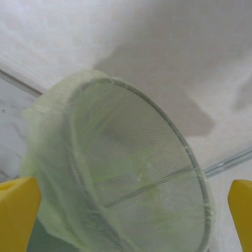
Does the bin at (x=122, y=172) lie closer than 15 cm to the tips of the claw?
No
